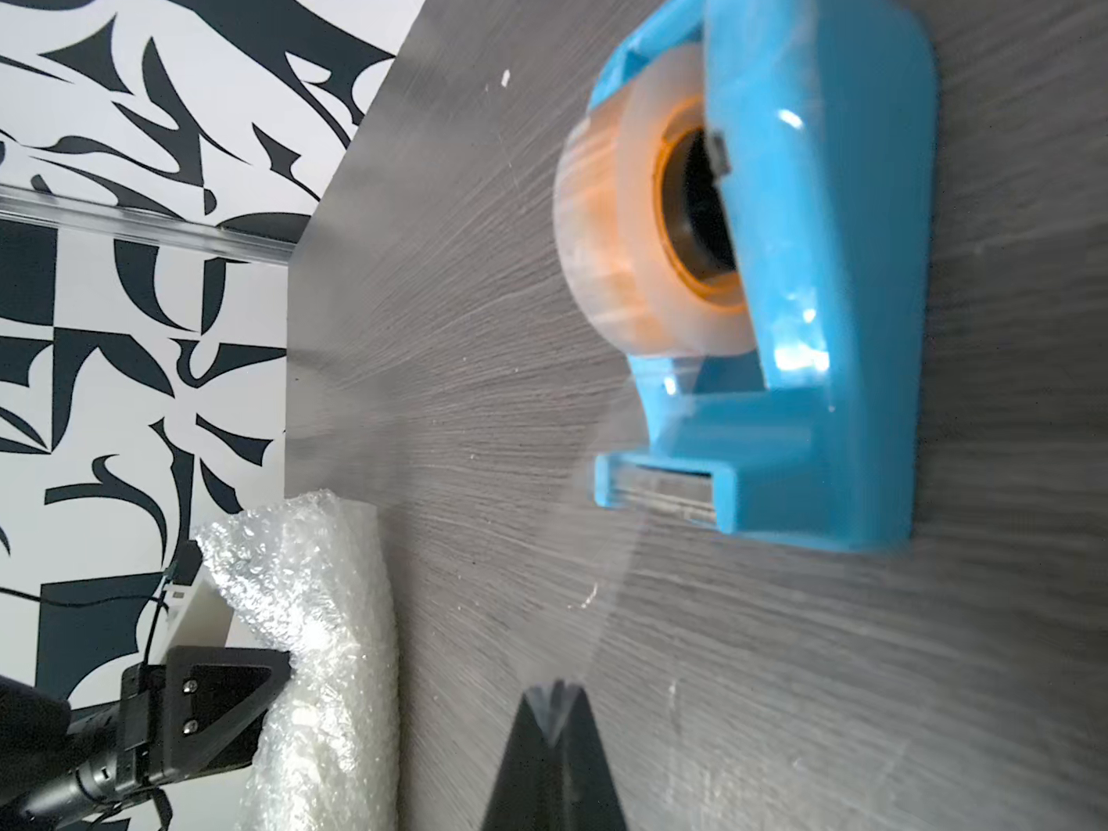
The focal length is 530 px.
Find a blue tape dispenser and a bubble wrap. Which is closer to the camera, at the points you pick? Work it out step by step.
Blue tape dispenser: pixel (744, 176), depth ~ 8.6 cm
Bubble wrap: pixel (291, 557), depth ~ 31.3 cm
Comparison: 8.6 < 31.3
Closer to the camera: blue tape dispenser
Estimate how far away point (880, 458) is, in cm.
9.1
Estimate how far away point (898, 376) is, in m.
0.092
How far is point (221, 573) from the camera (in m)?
0.308
